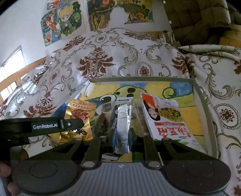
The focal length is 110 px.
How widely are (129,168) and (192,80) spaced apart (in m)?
0.307

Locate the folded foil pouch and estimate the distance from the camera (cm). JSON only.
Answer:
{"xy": [122, 121], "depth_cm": 14.5}

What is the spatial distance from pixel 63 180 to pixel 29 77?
732 millimetres

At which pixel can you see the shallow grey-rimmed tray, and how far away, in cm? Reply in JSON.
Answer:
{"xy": [200, 96], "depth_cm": 21.6}

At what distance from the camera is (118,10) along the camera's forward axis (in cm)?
66.0

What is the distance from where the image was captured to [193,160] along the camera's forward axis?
0.052m

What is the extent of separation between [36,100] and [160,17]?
0.994m

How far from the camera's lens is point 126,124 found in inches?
5.54

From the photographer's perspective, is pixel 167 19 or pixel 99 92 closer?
pixel 99 92

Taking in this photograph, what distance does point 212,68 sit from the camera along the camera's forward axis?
0.264m

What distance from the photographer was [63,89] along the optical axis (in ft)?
1.283

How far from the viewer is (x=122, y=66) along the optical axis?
403 mm

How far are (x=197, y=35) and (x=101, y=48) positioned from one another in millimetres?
461

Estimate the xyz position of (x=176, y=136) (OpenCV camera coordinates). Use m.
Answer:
(0.084, 0.048, 0.153)

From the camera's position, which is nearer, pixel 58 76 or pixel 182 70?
pixel 182 70

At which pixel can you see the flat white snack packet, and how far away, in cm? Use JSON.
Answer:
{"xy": [164, 117], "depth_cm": 19.2}

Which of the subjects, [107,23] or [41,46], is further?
[41,46]

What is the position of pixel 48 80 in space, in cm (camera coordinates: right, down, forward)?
(-34.4, -11.4, 42.9)

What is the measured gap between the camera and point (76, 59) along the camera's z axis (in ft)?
1.489

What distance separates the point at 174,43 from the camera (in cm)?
52.0
